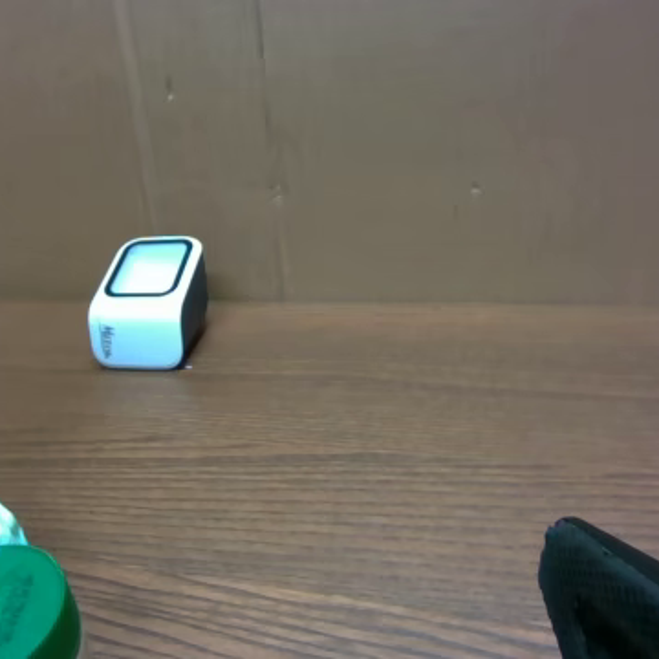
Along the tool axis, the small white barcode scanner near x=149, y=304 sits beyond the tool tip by 16.1 inches.
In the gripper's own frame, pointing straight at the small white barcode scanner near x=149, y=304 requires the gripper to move down.
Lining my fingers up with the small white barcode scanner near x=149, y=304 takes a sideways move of 3.9 inches left.
